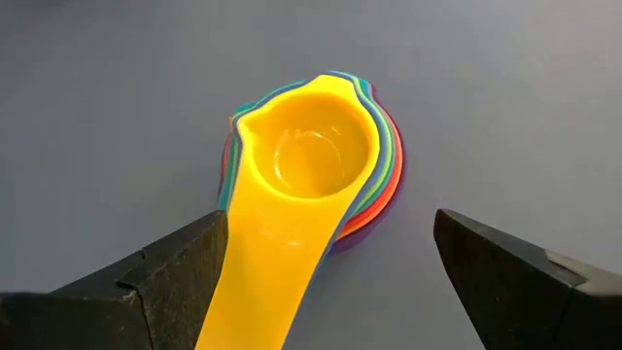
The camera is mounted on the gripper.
Query: Is the separation between the spot at pixel 463,97 and the camera under 35 cm?
Result: Yes
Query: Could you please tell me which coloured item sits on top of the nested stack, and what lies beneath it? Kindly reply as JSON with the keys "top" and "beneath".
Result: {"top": "yellow scoop", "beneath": "other scoops in various colours"}
Query: Is the measuring cups @ 311,155 further back in the scene than the yellow handle @ 267,282?
Result: Yes
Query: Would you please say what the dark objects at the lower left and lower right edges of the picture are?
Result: Gripper fingers
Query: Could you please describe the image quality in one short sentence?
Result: The image is fairly clear and evenly lit, though slightly soft.
